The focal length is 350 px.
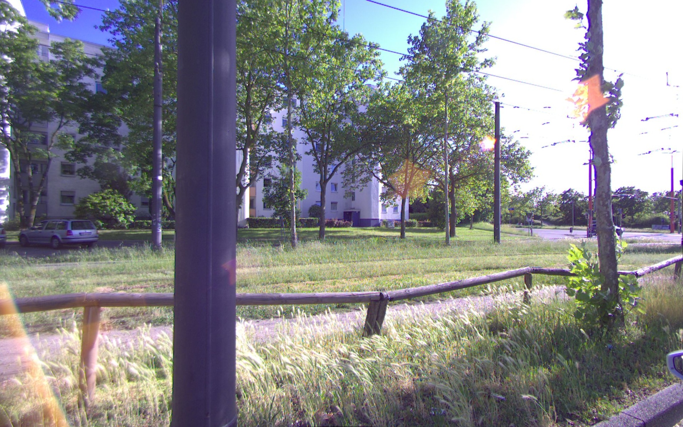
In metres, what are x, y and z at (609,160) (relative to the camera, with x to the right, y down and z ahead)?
(3.24, -0.65, 4.27)

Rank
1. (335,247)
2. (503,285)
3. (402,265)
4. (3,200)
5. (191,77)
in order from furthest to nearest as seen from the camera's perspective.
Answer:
(3,200), (335,247), (402,265), (503,285), (191,77)

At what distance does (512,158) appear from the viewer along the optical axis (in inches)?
1206

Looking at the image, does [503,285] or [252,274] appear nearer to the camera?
[503,285]

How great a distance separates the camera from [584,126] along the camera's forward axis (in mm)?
4528

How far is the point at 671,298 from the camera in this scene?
5144 mm

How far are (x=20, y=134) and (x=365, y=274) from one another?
31.7 metres

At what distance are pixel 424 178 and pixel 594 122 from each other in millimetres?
36011

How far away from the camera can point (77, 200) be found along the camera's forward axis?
35356 millimetres

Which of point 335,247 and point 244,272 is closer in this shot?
point 244,272

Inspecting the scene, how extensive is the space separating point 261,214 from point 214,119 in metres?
40.6

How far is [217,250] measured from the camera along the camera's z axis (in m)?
13.4

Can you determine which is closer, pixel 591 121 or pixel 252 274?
pixel 591 121

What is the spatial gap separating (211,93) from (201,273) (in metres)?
7.46

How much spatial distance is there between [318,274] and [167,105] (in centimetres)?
681

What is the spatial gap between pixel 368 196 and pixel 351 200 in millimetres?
3928

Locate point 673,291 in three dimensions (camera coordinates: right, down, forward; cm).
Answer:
(520, 114, 552)

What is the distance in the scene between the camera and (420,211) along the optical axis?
67.7 meters

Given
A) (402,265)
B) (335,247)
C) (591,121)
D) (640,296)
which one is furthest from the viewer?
(335,247)

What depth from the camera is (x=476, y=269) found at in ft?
31.2

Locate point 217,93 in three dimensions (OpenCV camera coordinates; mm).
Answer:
(-674, -631, 1870)

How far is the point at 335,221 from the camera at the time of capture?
47017mm

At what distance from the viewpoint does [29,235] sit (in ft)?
58.7
